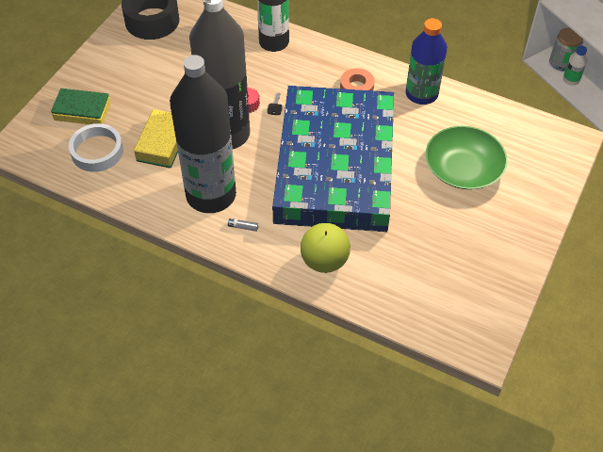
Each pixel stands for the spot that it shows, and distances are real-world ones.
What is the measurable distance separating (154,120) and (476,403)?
3.547ft

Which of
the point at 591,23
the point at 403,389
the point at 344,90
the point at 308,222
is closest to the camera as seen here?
the point at 308,222

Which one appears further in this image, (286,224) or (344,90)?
(344,90)

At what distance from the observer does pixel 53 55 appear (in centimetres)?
284.0

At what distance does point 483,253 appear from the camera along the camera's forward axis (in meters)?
1.47

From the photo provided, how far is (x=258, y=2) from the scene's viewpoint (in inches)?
65.34

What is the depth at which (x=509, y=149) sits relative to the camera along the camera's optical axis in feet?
5.24

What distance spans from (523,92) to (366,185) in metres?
1.43

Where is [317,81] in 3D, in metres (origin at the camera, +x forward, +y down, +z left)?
(1.695, -0.277, -0.032)

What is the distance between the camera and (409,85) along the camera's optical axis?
1.64 m

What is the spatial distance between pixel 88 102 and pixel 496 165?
0.75 metres

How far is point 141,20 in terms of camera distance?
5.649 ft

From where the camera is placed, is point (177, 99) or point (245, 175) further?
point (245, 175)

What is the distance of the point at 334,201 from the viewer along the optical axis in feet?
4.80

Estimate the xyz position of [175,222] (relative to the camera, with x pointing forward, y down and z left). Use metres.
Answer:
(1.501, -0.006, 0.213)

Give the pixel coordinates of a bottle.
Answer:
(426, 64)

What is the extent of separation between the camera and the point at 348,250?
141.0cm

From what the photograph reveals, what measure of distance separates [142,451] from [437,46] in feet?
3.82
